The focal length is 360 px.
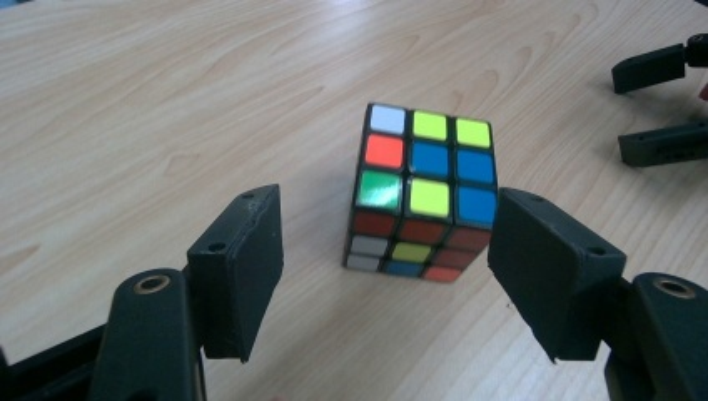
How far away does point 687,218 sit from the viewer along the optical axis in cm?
21.6

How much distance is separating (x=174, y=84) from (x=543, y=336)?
241mm

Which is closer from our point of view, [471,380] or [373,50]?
[471,380]

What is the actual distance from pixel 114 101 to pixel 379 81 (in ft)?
0.552

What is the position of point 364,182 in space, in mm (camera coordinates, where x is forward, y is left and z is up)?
(135, -4, 7)

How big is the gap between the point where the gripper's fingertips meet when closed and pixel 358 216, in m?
0.023

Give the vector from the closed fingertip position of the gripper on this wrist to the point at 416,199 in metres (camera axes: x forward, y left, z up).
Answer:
(0.021, -0.013, 0.008)

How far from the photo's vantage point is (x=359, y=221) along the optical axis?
5.44 inches

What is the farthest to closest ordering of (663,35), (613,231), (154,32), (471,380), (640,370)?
(663,35)
(154,32)
(613,231)
(471,380)
(640,370)

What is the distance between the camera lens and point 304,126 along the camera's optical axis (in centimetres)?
22.3

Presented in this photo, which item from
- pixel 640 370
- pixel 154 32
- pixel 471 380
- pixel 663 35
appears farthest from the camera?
pixel 663 35

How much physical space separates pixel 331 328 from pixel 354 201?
0.065 meters

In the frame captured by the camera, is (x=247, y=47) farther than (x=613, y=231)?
Yes

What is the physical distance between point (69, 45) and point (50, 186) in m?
0.116

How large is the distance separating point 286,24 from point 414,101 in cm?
11.8

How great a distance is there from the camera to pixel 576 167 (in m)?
0.228

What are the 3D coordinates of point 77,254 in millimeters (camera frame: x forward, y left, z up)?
(168, 129, -25)

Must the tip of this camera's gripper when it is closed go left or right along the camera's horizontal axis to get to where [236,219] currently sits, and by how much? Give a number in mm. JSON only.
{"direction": "left", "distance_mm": 37}

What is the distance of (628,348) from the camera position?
0.064 meters

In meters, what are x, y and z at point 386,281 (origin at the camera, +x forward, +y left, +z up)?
(0.176, -0.016, -0.039)

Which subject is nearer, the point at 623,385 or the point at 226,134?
the point at 623,385

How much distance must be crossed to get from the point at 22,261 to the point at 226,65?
6.18 inches

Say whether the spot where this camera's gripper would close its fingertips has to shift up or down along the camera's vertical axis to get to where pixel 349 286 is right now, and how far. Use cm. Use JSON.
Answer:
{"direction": "down", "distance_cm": 3.3}

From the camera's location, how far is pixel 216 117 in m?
0.219

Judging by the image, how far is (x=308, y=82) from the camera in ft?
0.799

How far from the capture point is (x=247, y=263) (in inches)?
3.08

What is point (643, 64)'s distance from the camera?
0.826ft
